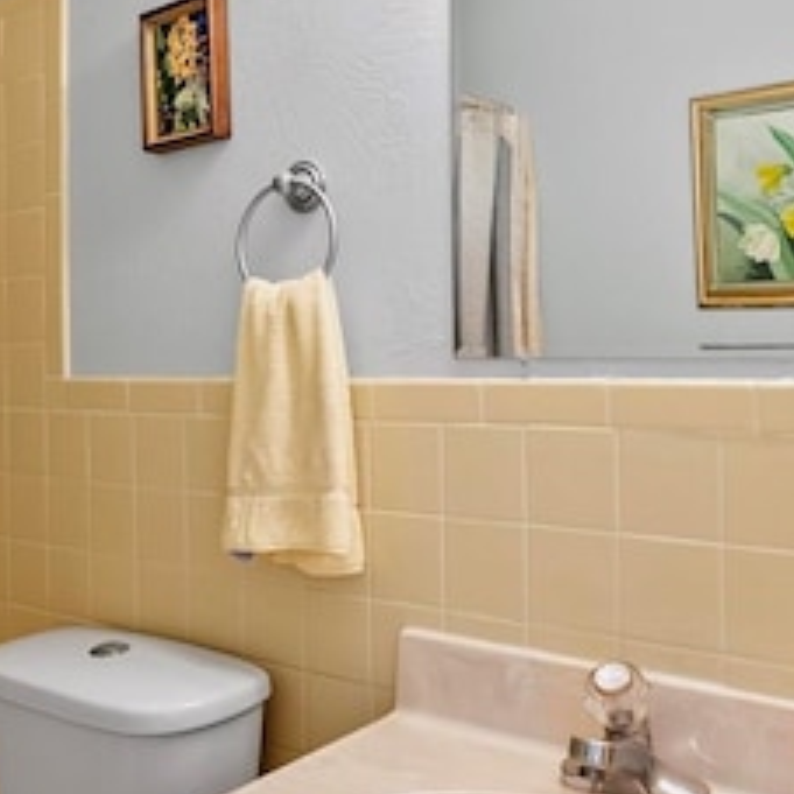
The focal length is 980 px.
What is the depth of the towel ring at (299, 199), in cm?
120.4
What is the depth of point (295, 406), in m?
1.146
